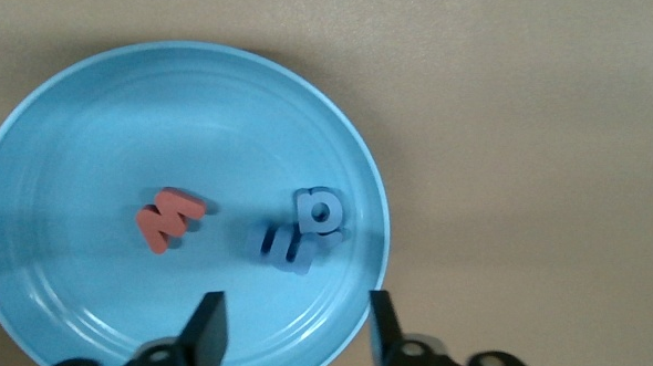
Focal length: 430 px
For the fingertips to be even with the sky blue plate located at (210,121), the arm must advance 5.8 centimetres.
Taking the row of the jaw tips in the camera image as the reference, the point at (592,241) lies above it.
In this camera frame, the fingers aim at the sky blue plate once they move up.
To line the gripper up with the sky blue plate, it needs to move 4.5 centimetres to the left.
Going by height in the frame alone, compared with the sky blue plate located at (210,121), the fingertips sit lower.
